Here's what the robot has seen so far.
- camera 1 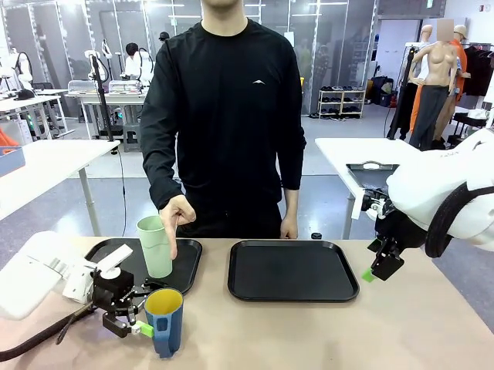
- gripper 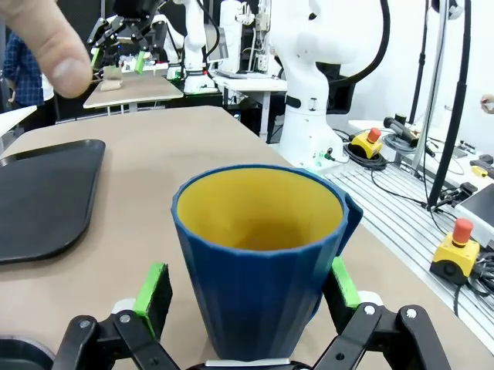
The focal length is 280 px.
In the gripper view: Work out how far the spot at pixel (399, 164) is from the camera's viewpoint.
Its depth is about 0.854 meters.
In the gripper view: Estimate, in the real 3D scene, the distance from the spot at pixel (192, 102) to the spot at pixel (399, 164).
Straight line: 1.312 meters.
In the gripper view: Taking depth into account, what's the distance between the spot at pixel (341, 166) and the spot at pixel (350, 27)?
It comes to 0.382 meters.
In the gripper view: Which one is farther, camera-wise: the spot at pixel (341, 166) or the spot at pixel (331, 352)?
That's the spot at pixel (341, 166).
